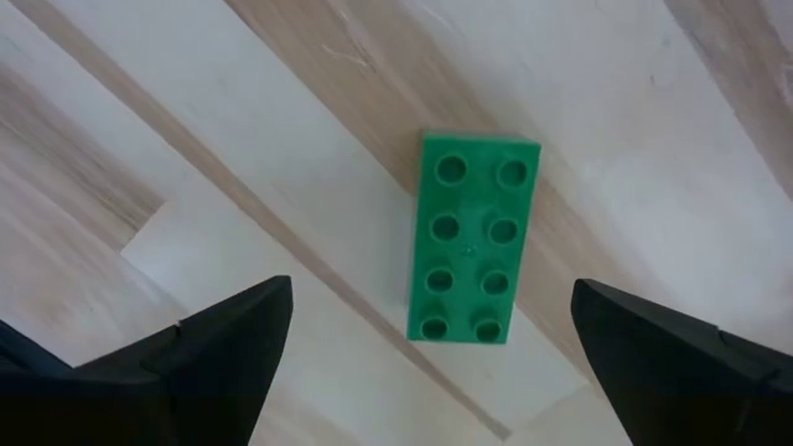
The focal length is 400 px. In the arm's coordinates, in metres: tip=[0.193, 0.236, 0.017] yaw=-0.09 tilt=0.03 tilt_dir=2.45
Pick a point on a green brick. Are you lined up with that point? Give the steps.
Green brick: pixel (472, 238)
Where the gripper would land: (434, 280)
Offset right in the picture ≈ 0.010 m
Offset up in the picture ≈ 0.013 m
Picture right, in the arm's axes = (cos(yaw), sin(yaw)) = (cos(-0.09), sin(-0.09)) = (0.996, -0.090)
Picture up, in the arm's axes = (-sin(yaw), cos(yaw)) = (0.090, 0.996)
Move = offset right · picture right + offset up · picture up = 0.010 · (0.996, -0.090) + 0.013 · (0.090, 0.996) = (0.011, 0.012) m
Goal = tip + move = (0.193, 0.236) + (0.011, 0.012) = (0.204, 0.248) m
Distance to move = √(0.011² + 0.012²) = 0.016 m
Lined up (within 0.02 m)? 0.016 < 0.02, so yes
